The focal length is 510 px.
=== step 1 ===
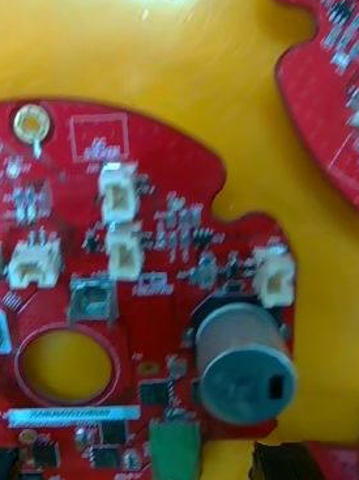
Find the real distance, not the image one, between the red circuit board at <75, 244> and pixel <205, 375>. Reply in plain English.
It's about 3.3 centimetres.
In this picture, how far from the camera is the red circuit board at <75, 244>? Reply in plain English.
Around 9.3 centimetres.
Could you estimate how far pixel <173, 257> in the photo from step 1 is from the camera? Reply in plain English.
Around 9.5 centimetres.
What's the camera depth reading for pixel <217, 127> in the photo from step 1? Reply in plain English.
It's about 10.1 centimetres away.
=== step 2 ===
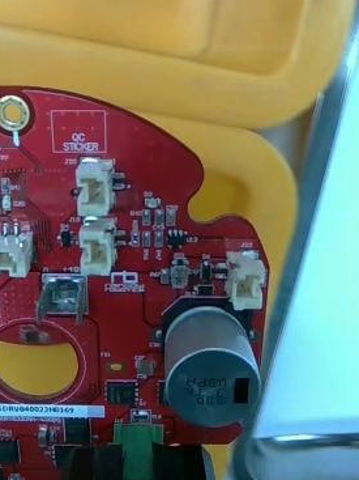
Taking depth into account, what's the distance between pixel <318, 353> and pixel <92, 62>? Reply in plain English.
Looks like 19.7 centimetres.
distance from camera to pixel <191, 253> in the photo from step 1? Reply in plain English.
Around 9.5 centimetres.
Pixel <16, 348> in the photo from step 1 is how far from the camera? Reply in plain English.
It's 10.1 centimetres away.
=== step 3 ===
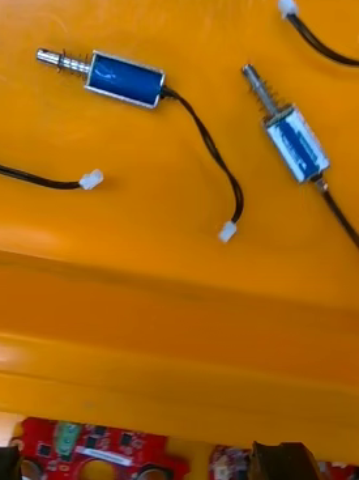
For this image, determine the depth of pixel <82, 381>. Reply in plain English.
I'd say 17.6 centimetres.
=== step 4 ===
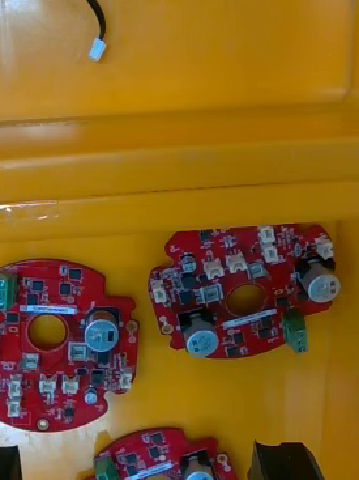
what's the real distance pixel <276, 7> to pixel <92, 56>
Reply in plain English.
It comes to 8.3 centimetres.
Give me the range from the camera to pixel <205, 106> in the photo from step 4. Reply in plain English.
Close to 23.4 centimetres.
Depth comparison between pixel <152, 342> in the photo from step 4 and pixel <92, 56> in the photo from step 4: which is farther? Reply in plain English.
I'd go with pixel <152, 342> in the photo from step 4.
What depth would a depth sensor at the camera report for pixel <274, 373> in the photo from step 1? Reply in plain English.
8.6 centimetres or so.
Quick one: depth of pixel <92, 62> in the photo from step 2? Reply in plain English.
About 13.4 centimetres from the camera.
